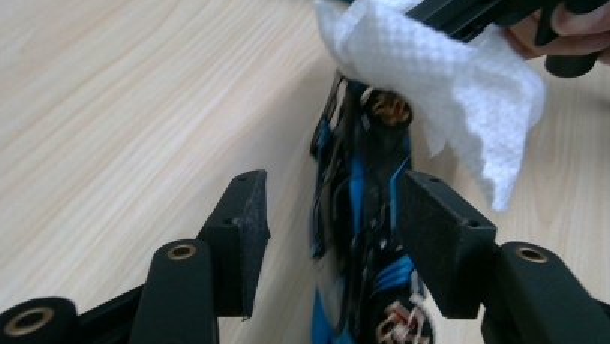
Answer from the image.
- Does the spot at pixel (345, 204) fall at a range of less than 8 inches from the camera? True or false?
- True
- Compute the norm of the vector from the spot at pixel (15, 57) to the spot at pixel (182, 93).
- ~4.3 inches
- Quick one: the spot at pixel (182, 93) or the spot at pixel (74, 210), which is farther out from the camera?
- I think the spot at pixel (182, 93).
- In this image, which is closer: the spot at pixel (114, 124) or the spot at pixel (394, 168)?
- The spot at pixel (394, 168), it seems.
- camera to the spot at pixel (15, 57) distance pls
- About 8.3 inches.
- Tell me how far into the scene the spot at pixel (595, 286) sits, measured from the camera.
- The spot at pixel (595, 286) sits about 7.2 inches away.
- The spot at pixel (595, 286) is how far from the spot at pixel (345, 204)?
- About 6.7 inches, straight-line.
